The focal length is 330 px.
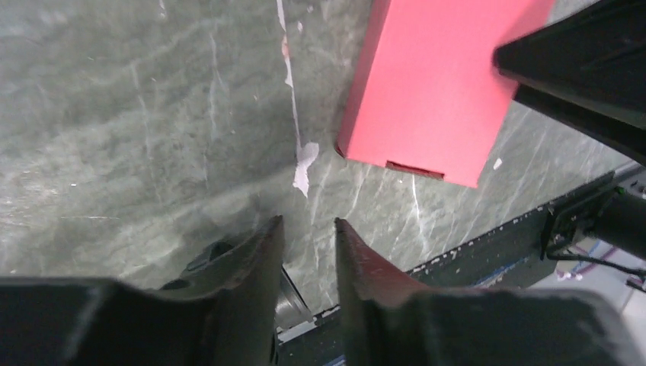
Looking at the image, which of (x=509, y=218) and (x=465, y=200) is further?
(x=509, y=218)

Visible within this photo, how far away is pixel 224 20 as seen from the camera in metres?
0.139

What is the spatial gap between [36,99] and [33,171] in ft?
0.096

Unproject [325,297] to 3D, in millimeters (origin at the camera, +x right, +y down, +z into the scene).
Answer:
(3, 83, 243)

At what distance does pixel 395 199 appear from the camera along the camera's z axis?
0.233 metres

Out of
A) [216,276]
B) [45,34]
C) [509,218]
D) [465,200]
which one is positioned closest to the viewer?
[216,276]

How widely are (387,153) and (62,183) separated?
14.7 centimetres

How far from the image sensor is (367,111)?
0.161 meters

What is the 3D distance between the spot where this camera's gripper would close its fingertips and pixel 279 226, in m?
0.022

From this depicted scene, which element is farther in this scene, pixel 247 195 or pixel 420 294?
pixel 247 195

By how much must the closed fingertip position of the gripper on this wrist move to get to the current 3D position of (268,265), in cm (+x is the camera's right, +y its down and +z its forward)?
(-1.0, 0.7, -4.8)

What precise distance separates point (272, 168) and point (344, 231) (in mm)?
72

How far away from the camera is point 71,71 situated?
0.404ft

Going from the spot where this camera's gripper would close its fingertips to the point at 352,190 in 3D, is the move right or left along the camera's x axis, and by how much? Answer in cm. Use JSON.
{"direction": "right", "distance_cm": 2.5}

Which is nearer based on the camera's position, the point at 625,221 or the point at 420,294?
the point at 420,294

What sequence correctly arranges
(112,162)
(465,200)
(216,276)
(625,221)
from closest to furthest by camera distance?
(216,276) < (112,162) < (465,200) < (625,221)

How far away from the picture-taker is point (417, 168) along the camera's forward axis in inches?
7.04

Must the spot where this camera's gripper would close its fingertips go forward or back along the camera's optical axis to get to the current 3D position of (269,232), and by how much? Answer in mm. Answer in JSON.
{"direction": "back", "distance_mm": 30}

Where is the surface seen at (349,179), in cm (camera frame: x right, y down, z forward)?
(1.7, -0.3, 20.7)

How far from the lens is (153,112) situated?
0.141 metres

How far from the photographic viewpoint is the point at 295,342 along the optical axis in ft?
0.815

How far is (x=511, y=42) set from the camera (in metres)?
0.153

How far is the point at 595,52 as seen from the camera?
5.13 inches

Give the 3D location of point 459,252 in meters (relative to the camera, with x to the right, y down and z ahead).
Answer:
(0.127, 0.062, 0.302)

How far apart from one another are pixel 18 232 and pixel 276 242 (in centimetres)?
11.3

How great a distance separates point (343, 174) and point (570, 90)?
11.7cm
